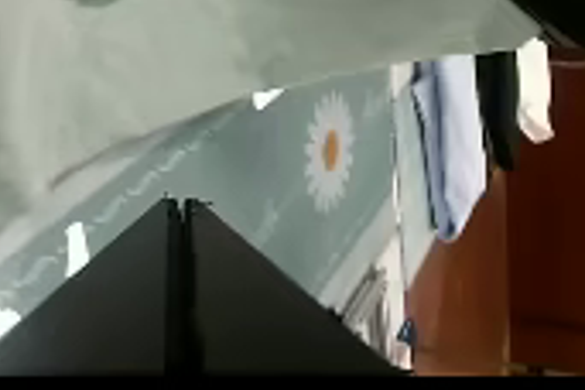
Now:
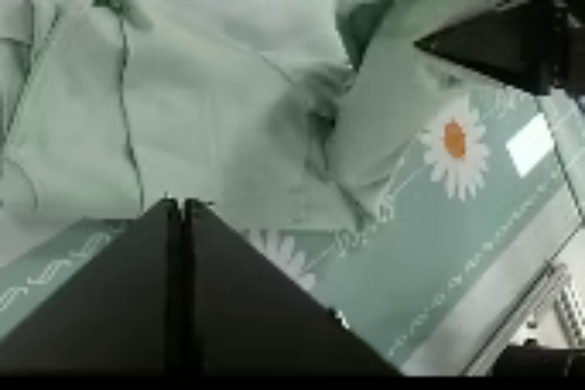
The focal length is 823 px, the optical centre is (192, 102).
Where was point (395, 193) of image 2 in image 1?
[278, 207]
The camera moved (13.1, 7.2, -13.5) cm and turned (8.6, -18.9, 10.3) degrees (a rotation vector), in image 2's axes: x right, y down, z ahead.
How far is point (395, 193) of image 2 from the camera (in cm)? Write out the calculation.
Match in image 1: (278, 207)
Lens distortion: small
Corrected for the turn = (278, 207) rotated by (-8.6, 18.9, -10.3) degrees = (613, 308)
Shift in x = 613 − 395 = 218 px
Pixels from centre = 613 − 192 = 421 px
Depth = (focal length × move right − pixels from centre × move ahead) / shift = (823 × 13.1 − 421 × (-13.5)) / 218 = (10781.3 − (-5683.5)) / 218 = 16464.8 / 218 = 75.5 cm
